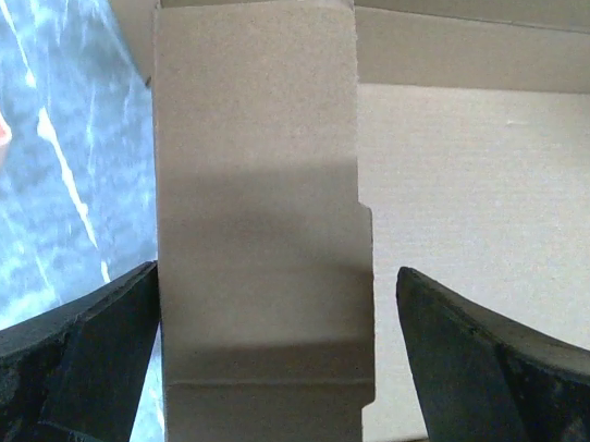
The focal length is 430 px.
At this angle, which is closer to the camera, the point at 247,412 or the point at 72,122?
the point at 247,412

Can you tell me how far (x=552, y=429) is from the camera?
0.066 m

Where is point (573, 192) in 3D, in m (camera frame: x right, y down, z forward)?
(0.167, -0.017, 0.258)

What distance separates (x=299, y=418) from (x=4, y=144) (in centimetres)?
22.1

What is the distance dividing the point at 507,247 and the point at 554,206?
4.0 cm

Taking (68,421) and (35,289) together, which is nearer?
(68,421)

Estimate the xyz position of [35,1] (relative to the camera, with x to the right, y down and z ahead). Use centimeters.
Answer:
(-19.1, -16.1, 30.7)

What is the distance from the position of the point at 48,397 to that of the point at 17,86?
28.0 centimetres

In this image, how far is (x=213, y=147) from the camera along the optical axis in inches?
4.65

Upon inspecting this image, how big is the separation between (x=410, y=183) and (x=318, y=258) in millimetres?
132

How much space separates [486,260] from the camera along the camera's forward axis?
0.812 feet

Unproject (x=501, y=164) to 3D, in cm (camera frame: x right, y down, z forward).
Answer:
(11.8, -3.2, 24.6)

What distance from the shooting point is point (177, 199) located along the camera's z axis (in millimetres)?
119

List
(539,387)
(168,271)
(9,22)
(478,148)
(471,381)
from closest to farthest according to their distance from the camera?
(539,387) → (471,381) → (168,271) → (478,148) → (9,22)

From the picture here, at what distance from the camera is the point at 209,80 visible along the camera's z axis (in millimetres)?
117

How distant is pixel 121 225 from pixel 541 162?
0.274 meters

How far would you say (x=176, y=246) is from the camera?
119mm

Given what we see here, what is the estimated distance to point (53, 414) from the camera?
0.075 m

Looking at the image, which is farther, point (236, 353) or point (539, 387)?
point (236, 353)

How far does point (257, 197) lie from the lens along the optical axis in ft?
0.391

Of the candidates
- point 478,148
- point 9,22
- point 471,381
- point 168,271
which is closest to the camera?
point 471,381

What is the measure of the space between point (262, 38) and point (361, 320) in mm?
83

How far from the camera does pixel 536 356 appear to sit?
2.96 inches
